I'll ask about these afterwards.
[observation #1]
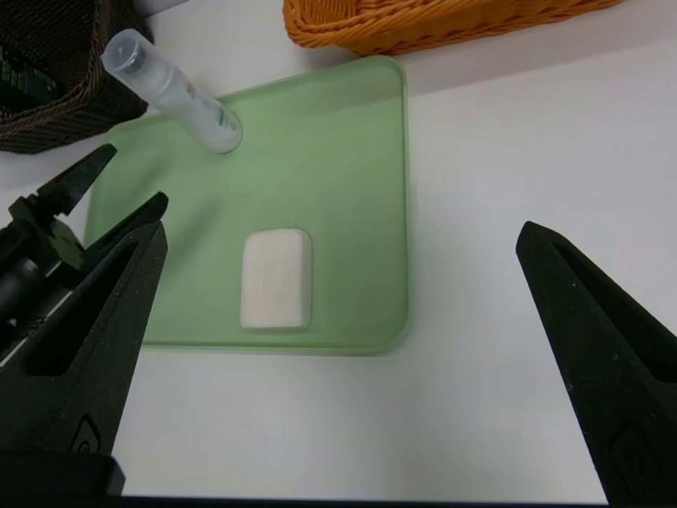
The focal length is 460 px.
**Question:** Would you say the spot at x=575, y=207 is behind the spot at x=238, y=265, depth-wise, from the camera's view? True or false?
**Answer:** False.

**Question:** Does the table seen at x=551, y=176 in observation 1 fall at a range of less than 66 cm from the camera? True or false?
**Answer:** True.

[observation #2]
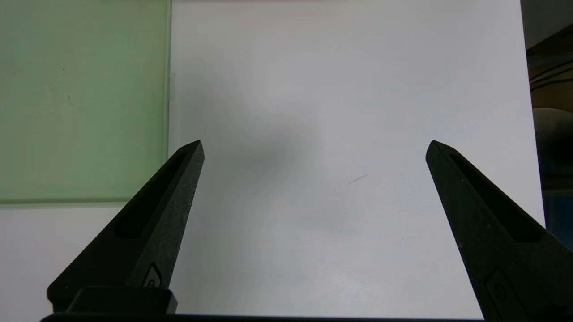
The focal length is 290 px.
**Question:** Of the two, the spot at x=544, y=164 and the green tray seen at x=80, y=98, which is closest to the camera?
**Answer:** The green tray seen at x=80, y=98.

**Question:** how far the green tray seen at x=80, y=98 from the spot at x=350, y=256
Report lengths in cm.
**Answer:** 33.1 cm.

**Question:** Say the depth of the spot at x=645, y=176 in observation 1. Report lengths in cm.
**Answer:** 33.4 cm.

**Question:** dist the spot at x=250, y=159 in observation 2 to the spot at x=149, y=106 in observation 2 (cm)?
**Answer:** 12.3 cm.

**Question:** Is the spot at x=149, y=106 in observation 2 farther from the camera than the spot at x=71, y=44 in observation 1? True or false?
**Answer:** False.

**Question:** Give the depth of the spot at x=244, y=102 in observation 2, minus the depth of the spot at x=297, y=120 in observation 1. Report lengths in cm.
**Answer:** -14.0 cm.

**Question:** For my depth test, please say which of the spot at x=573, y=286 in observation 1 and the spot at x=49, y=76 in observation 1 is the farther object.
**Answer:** The spot at x=49, y=76 in observation 1.

